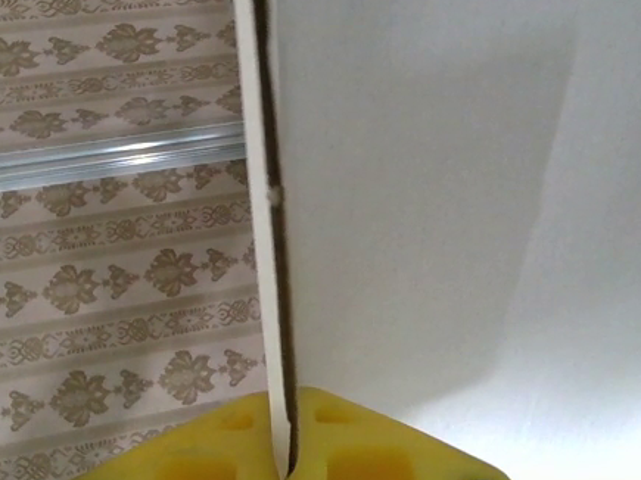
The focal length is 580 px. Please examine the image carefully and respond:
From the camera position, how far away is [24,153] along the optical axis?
76.0cm

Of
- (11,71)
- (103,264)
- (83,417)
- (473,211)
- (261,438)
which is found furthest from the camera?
(103,264)

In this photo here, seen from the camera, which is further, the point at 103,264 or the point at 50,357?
the point at 103,264

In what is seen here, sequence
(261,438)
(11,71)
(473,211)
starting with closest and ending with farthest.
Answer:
(261,438), (473,211), (11,71)

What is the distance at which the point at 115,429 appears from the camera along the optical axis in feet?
2.319

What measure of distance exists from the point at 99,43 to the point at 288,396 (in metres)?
0.626

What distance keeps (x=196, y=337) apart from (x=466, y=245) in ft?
2.282

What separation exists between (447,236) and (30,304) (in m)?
0.755

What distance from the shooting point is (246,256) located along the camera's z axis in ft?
2.652

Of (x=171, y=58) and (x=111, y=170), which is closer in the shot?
(x=171, y=58)

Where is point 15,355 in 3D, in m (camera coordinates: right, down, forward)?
(-0.388, 0.148, 0.711)

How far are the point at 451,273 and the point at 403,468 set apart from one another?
0.041 m

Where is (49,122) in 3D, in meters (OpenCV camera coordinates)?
(-0.356, -0.153, 0.720)

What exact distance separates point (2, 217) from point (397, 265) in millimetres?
803

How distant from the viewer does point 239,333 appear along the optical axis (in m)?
0.773

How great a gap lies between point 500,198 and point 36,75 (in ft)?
2.168

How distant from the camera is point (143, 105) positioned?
73.8 cm

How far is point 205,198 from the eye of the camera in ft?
2.706

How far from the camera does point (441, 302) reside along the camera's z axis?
108mm

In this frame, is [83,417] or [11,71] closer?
[11,71]

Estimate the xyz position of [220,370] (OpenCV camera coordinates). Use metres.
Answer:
(-0.131, 0.169, 0.753)

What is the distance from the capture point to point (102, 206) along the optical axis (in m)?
0.792

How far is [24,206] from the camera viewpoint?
2.531 feet
